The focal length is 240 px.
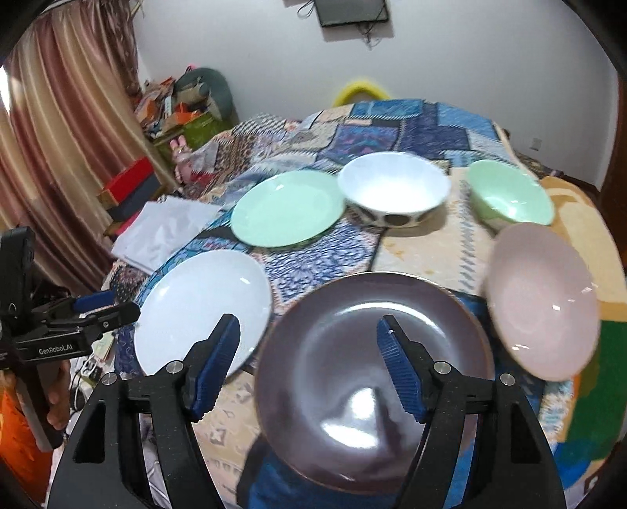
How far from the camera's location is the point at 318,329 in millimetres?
208

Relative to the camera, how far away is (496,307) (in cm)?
14.1

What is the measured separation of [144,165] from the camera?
867 millimetres

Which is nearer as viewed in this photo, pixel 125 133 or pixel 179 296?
pixel 179 296

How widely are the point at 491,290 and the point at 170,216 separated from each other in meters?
0.82

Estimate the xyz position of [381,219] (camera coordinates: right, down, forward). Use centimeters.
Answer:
(8.5, -4.6, 26.6)

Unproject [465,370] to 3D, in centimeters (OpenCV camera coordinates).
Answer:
(12.2, 8.5, 14.3)

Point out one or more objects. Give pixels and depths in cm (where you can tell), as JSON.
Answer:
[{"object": "pink bowl", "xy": [545, 298]}, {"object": "white spotted bowl", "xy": [392, 188], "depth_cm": 32.5}, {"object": "quilt-covered table", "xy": [423, 251], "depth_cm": 23.9}, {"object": "green bowl", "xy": [510, 200], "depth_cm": 26.5}, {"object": "dark purple plate", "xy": [372, 376], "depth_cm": 17.1}]

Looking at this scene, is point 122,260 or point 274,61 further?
point 274,61

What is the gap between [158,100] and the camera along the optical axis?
4.022ft

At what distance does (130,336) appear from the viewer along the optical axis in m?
0.29

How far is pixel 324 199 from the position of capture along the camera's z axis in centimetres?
37.0

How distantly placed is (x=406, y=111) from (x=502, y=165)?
1.594 ft

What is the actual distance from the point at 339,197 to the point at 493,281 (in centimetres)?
24.7

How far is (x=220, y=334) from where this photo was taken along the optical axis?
0.09m

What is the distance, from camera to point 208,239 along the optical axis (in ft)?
1.23

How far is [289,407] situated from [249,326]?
100mm

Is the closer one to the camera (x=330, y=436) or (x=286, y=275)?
(x=330, y=436)
